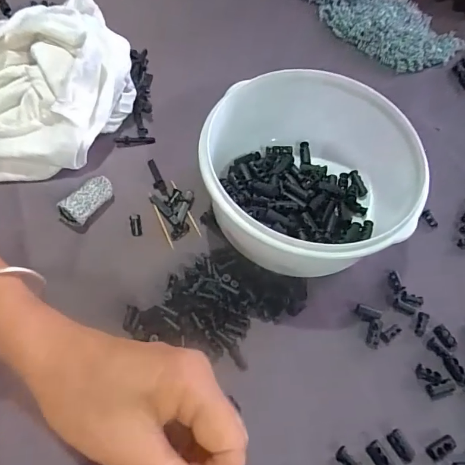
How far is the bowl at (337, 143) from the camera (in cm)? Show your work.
Endpoints: (200, 172), (429, 172)
True size: about 18.1 cm
Size in pixels = 429 - 200 = 229 px
Focal length: about 410 px
Distance = focal length * true size / size in pixels = 410 * 18.1 / 229 = 32.4 cm
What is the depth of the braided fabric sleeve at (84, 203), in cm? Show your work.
Endpoints: (63, 219), (111, 183)
True size: about 5.0 cm
Size in pixels = sqrt((111 - 63)^2 + (219 - 183)^2) = 60 px
Distance = focal length * true size / size in pixels = 410 * 5.0 / 60 = 34.2 cm
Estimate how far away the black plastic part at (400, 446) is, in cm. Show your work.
Endpoints: (391, 431), (411, 461)
True size: about 2.4 cm
Size in pixels = sqrt((411 - 391)^2 + (461 - 431)^2) = 36 px
Distance = focal length * true size / size in pixels = 410 * 2.4 / 36 = 27.3 cm
